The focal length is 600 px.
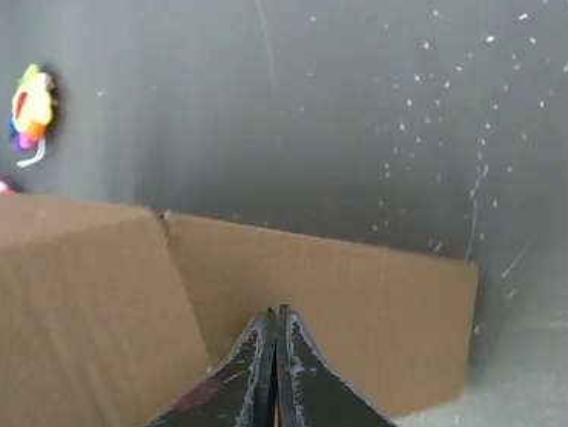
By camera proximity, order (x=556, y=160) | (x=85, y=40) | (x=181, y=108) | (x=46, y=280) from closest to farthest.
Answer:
(x=46, y=280) < (x=556, y=160) < (x=181, y=108) < (x=85, y=40)

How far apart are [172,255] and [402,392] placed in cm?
12.6

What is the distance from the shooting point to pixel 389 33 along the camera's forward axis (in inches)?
11.72

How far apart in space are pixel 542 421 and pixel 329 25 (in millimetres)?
218

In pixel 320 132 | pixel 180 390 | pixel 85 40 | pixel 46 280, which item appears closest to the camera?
pixel 46 280

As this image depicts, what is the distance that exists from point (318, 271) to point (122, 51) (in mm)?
320

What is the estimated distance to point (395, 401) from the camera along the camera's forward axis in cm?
22.2

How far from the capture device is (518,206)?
257 millimetres

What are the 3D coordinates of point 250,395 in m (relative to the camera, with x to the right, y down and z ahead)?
(-0.005, 0.028, 0.091)

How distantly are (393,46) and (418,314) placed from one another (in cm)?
13.9

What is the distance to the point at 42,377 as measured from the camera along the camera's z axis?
117mm

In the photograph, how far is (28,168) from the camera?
1.740 feet

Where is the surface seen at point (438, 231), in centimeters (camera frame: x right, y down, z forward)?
(7.2, 0.8, 28.1)

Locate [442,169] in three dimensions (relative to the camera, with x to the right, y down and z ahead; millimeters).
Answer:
(74, -20, 279)

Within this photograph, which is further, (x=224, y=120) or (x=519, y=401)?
(x=224, y=120)

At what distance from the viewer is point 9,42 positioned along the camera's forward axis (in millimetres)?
551

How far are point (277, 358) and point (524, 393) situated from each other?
0.607 ft

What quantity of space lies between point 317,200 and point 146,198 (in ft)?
0.488

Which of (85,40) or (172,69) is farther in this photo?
(85,40)

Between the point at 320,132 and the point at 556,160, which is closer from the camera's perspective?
the point at 556,160

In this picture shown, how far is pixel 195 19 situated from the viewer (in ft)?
1.277

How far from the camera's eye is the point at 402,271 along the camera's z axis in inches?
8.46

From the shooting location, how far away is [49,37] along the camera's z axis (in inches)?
19.91
